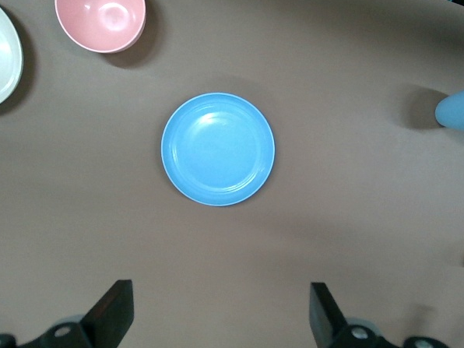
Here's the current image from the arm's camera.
[request] pointing at the blue plate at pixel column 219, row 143: required horizontal and vertical move
Options: left 3.0 cm and down 8.0 cm | right 3.0 cm and down 8.0 cm | left 3.0 cm and up 8.0 cm | right 3.0 cm and up 8.0 cm
[reply] left 3.0 cm and up 8.0 cm
[request] Tell me the distance between the camera and the blue plate.
Options: 54.4 cm | 19.6 cm | 32.6 cm
[reply] 54.4 cm
